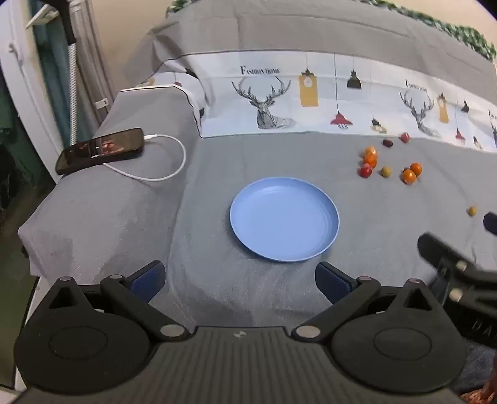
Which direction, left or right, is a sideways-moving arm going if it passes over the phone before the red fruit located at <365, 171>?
right
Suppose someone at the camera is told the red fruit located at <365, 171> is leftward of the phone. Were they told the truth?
no
